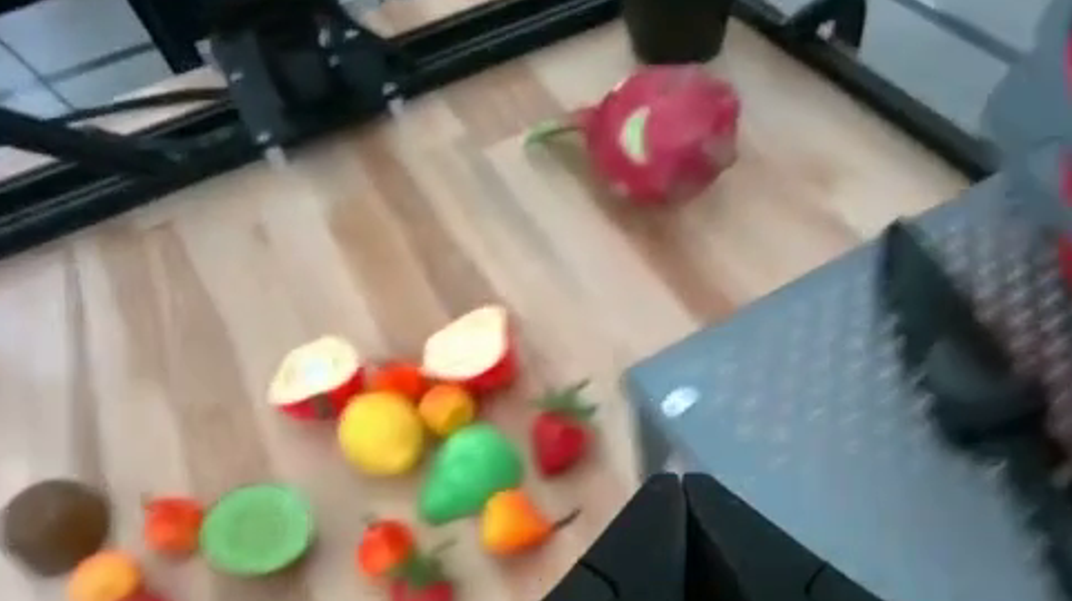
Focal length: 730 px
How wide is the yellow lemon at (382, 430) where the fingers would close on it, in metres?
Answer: The yellow lemon at (382, 430): about 0.045 metres.
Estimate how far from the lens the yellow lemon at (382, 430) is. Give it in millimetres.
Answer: Its depth is about 384 millimetres.
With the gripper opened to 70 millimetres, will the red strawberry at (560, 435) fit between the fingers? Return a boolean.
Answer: true
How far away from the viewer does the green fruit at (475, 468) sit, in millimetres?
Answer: Around 384 millimetres.
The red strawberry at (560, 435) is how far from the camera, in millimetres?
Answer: Close to 383 millimetres.
